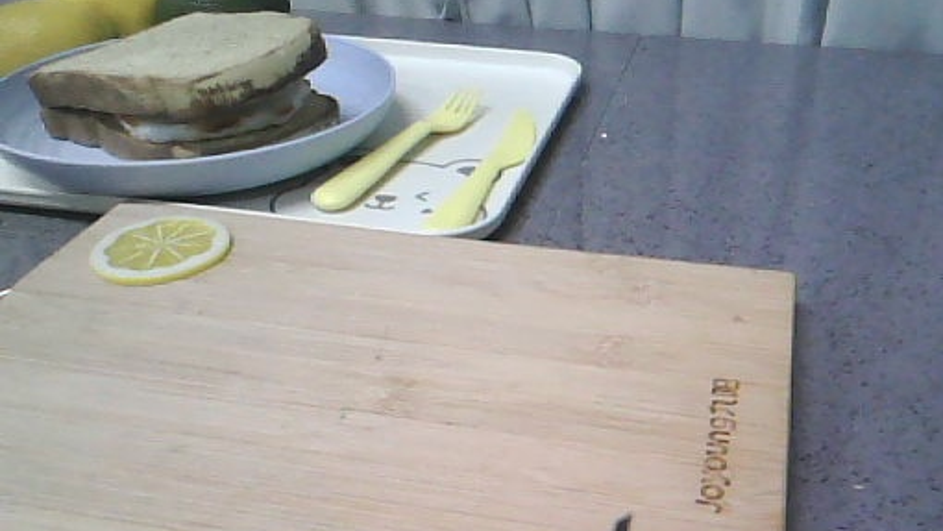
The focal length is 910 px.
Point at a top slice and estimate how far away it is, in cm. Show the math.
Location: (195, 65)
Edge pixels: (50, 107), (318, 30)
Size in the image = sqrt((318 - 50)^2 + (107 - 30)^2) = 279 px
Real size ≈ 14.8 cm
Depth = focal length * real size / size in the image = 910 * 14.8 / 279 = 48.3 cm
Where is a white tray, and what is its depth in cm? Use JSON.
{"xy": [537, 80], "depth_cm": 62.6}
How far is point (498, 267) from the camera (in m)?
0.409
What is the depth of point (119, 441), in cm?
31.8
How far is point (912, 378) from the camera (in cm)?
37.4
